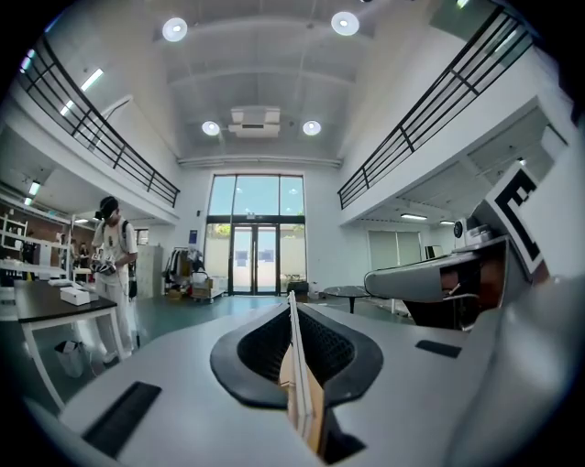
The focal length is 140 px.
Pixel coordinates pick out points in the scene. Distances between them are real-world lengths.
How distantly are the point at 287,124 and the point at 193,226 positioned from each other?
4.499 meters

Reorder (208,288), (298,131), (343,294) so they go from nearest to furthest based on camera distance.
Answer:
(343,294), (208,288), (298,131)

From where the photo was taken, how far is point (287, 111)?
3.454 meters

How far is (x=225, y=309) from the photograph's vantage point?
8.967ft

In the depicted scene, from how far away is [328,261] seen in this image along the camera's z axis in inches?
165.34

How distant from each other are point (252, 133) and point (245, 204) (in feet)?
7.600

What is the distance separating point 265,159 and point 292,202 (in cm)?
176.9

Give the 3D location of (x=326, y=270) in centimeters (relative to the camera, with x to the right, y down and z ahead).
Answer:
(106.4, 114.8, 413.3)

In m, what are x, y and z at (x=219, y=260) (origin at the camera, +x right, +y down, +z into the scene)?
(-2.302, 0.848, 4.037)

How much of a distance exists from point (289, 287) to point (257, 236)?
189.2cm

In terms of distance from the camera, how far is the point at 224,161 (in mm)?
4212

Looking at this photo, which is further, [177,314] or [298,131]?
[298,131]

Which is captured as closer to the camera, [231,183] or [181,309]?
[181,309]

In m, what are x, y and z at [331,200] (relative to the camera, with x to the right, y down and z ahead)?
(1.335, -1.154, 4.611)

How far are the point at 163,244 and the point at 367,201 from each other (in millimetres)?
6168

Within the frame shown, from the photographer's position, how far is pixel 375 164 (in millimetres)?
2880

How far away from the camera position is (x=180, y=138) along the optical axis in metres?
3.426

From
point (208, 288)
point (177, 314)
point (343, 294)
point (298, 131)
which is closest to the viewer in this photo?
point (343, 294)

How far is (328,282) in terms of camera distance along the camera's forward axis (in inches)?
159.70

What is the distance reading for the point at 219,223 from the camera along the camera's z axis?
425.9 cm

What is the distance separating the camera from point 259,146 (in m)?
4.411

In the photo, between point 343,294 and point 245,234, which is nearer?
point 343,294

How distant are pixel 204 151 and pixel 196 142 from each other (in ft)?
1.760
